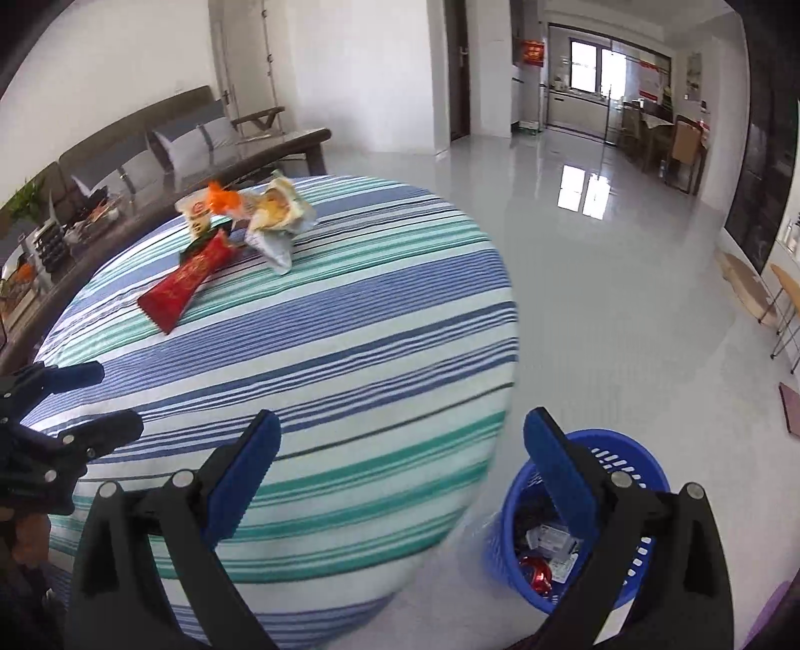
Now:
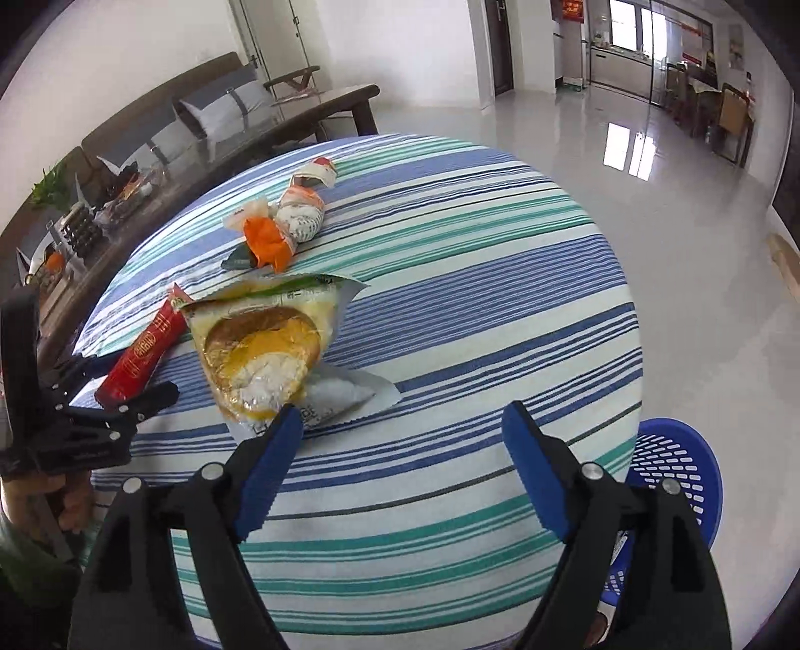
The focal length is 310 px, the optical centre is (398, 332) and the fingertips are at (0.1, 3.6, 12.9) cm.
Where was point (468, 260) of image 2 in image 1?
[363, 275]
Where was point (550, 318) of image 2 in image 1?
[423, 316]
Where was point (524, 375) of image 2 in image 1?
[389, 360]
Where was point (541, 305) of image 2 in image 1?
[418, 306]
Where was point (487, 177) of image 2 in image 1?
[397, 210]
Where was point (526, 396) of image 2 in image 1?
[387, 377]
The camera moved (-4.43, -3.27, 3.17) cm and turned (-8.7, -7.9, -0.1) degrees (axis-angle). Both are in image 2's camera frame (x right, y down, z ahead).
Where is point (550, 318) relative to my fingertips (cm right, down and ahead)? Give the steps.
Same point in image 1: (423, 316)
Lens distortion: too large to triangulate
Depth ≈ 16.4 cm
Right of the camera ≈ 8.8 cm
Down from the camera ≈ -0.8 cm
Offset = (right, down, depth) - fingertips = (8.8, -0.8, 16.4) - (0.1, 3.6, 12.9) = (8.7, -4.4, 3.5) cm
If I closed now, would that point be between the fingertips? no
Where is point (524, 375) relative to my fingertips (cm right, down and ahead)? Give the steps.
Same point in image 1: (389, 360)
Lens distortion: too large to triangulate
Depth ≈ 14.7 cm
Right of the camera ≈ 6.4 cm
Down from the camera ≈ 2.2 cm
Offset = (right, down, depth) - fingertips = (6.4, 2.2, 14.7) - (0.1, 3.6, 12.9) = (6.3, -1.4, 1.8) cm
If I closed now, would that point be between the fingertips? no
